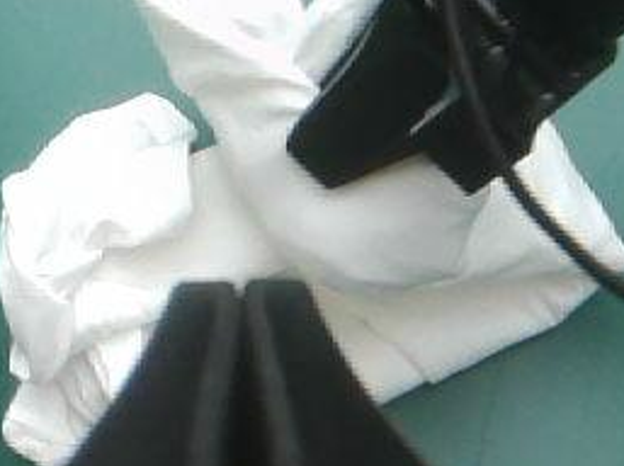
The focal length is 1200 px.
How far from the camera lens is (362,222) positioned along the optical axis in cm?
38.1

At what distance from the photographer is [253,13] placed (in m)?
0.374

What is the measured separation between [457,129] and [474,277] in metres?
0.105

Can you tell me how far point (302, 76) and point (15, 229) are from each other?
118 mm

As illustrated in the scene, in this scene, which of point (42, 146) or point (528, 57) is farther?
point (42, 146)

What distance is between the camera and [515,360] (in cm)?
46.7

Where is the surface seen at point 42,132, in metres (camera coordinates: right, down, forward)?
(-0.116, -0.043, 0.511)

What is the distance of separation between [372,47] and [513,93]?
42 mm

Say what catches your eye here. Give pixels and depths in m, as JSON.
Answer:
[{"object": "T-shirt", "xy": [200, 231], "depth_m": 0.420}]

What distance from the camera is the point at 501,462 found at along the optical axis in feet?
1.494

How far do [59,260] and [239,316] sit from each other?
1.023ft

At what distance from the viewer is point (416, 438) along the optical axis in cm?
46.0

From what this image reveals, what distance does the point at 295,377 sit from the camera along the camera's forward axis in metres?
0.098

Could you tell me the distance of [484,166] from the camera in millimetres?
344

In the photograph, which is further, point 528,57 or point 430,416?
point 430,416

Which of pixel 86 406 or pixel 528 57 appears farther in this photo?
pixel 86 406

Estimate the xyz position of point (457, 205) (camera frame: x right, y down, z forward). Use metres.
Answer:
(0.045, -0.009, 0.375)

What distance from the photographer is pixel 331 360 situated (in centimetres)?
10.1
